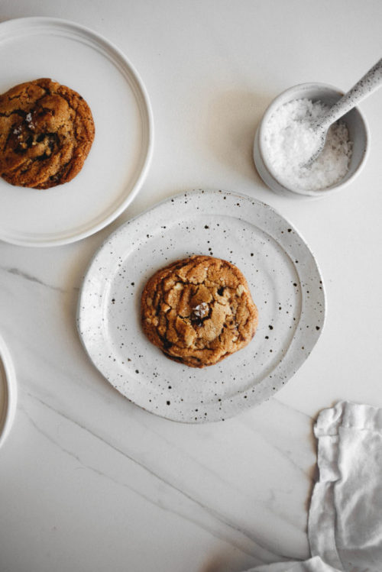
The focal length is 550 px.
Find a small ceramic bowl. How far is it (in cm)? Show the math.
Pixel: (348, 118)
Edges: (258, 172), (359, 111)
Size in the image = √((359 − 258)² + (172 − 111)²) = 118 px
Real size ≈ 7.7 cm
Distance = focal length × real size / size in the image = 550 × 7.7 / 118 = 35.9 cm
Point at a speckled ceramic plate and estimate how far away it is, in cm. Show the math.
Pixel: (267, 284)
Edges: (86, 348), (315, 263)
Size in the image = √((315 − 86)² + (348 − 263)²) = 244 px
Real size ≈ 16.9 cm
Distance = focal length × real size / size in the image = 550 × 16.9 / 244 = 38.1 cm
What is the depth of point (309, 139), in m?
0.36
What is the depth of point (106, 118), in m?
0.38
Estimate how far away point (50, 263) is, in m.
0.39
